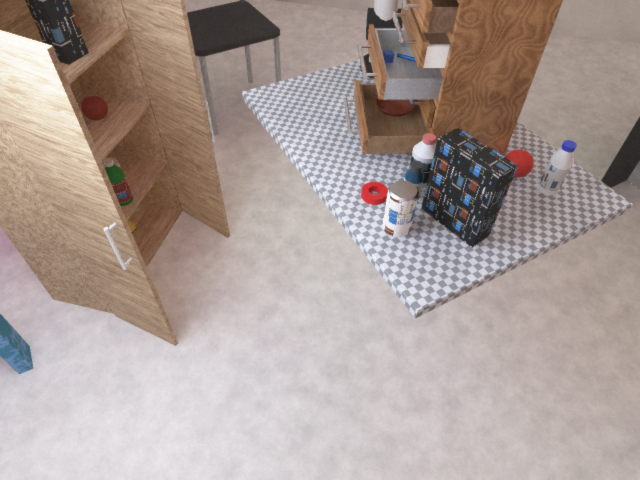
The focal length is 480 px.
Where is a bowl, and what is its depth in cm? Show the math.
Location: (394, 107)
Edges: (377, 106), (413, 108)
Apparent size = √((413 − 377)² + (108 − 106)²) = 36 px
Actual size ≈ 10.5 cm
Depth = focal length × actual size ÷ apparent size = 480 × 10.5 ÷ 36 = 140.0 cm
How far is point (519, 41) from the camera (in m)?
1.025
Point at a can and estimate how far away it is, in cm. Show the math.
Location: (400, 208)
Edges: (394, 236), (405, 181)
Apparent size = √((405 − 394)² + (236 − 181)²) = 56 px
Actual size ≈ 13.0 cm
Depth = focal length × actual size ÷ apparent size = 480 × 13.0 ÷ 56 = 111.4 cm
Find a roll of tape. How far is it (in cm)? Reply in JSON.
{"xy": [374, 188], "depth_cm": 119.4}
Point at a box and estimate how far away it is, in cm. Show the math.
Location: (467, 186)
Edges: (429, 173), (502, 203)
Apparent size = √((502 − 429)² + (203 − 173)²) = 79 px
Actual size ≈ 17.0 cm
Depth = focal length × actual size ÷ apparent size = 480 × 17.0 ÷ 79 = 103.3 cm
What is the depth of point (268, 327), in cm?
172.1
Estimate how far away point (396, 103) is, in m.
1.422
